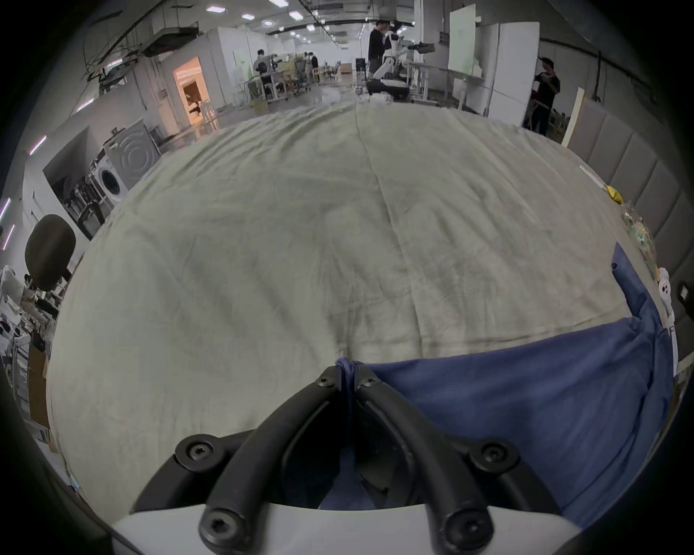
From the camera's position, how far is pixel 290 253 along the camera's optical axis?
0.175 meters

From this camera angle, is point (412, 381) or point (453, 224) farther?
point (453, 224)

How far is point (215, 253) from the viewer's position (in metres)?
0.184

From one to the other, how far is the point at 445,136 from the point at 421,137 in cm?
6.3

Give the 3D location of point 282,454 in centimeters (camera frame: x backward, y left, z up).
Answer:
(-4.4, 1.9, -5.2)

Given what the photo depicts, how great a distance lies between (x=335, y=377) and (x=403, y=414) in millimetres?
40

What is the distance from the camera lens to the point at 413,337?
13.0 cm

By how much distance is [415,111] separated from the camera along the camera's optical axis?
0.450 m

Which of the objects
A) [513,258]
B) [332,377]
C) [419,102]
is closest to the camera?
[332,377]

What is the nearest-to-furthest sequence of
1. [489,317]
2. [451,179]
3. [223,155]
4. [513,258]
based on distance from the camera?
[489,317] → [513,258] → [451,179] → [223,155]

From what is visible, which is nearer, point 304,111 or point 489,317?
point 489,317

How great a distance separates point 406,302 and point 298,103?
14.270 ft

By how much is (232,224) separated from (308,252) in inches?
4.27

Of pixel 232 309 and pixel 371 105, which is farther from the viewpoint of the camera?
pixel 371 105

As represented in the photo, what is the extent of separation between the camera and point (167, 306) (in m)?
0.153

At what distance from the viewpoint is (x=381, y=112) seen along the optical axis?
434 millimetres

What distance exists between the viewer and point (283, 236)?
0.186 m

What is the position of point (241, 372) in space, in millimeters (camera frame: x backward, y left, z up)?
(-123, 74, -66)

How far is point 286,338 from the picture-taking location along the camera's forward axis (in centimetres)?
13.5

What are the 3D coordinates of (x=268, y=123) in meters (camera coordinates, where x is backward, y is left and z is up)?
(-0.457, 0.227, 0.448)

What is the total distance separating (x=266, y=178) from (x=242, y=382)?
0.253 m

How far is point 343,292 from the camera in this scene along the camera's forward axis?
15.2cm

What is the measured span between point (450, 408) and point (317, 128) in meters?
0.498
